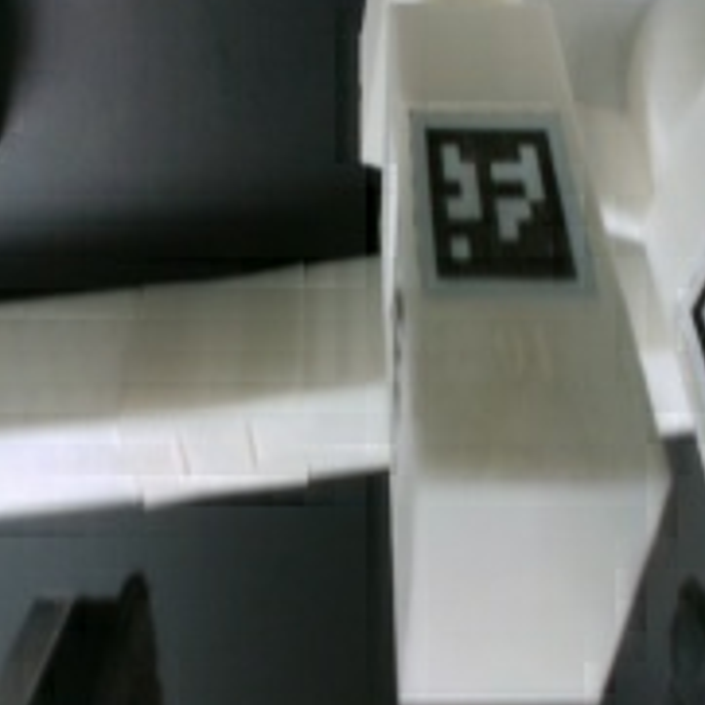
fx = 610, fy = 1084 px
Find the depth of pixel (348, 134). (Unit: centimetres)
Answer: 16.8
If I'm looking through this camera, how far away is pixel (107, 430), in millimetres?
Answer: 178
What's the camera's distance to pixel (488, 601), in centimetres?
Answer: 8.3
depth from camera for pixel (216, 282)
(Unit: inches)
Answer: 7.5
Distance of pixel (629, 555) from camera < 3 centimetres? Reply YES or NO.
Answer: NO
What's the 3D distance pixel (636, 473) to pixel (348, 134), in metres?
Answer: 0.109
